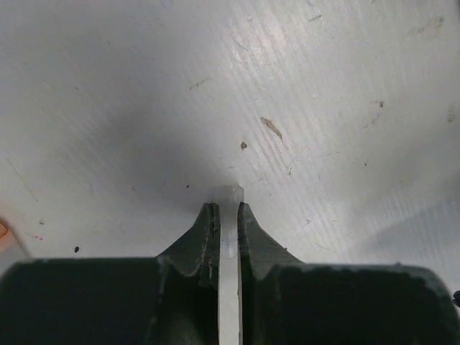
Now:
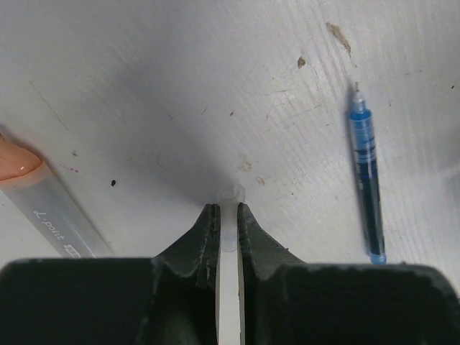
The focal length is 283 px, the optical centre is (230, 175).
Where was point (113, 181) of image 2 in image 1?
[77, 248]
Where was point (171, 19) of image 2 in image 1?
[136, 112]
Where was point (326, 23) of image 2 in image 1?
[261, 117]
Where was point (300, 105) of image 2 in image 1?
[245, 179]
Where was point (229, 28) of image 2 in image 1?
[184, 120]
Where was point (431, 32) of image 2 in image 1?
[340, 125]
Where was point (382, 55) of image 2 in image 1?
[306, 141]
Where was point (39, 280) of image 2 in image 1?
on the gripper
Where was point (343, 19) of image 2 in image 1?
[273, 114]
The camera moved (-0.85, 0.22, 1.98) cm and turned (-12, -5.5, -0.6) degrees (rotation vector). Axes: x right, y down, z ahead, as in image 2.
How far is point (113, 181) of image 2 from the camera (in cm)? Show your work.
Match in image 1: (77, 248)
Lens distortion: small
Without the rotation = (77, 248) rotated by (12, 5.5, 0.6) degrees = (114, 184)
Disparity in y = 184 - 181 = 3 px, too small to triangulate
Depth by eye: about 14.3 cm
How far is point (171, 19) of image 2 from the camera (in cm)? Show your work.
Match in image 1: (136, 112)
Lens distortion: small
Without the rotation = (136, 112) rotated by (12, 5.5, 0.6) degrees = (161, 48)
Disparity in y = 48 - 19 = 29 px
Pixels from centre = 48 - 175 = -127 px
Depth = (focal length * move down - pixels from centre * move ahead) / disparity = (283 * 0.22 - (-127) * 1.98) / 29 = (62.26 - (-251.46)) / 29 = 313.72 / 29 = 10.8 cm
